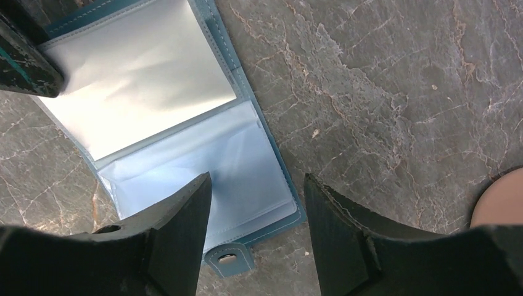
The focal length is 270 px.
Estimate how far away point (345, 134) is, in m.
0.159
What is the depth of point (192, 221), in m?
0.106
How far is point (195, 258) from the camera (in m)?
0.110
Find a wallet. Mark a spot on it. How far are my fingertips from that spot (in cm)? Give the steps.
Where the fingertips would meet: pixel (257, 179), depth ≈ 15.0 cm
Wallet: pixel (155, 110), depth ≈ 14.8 cm
Ahead = object depth − fingertip depth = 14.8 − 15.0 = -0.2 cm
Right of the fingertips ≈ -5.7 cm
Down from the fingertips ≈ -3.8 cm
Distance = √(ahead² + right² + down²) = √((-0.2)² + (-5.7)² + (-3.8)²) = 6.9 cm
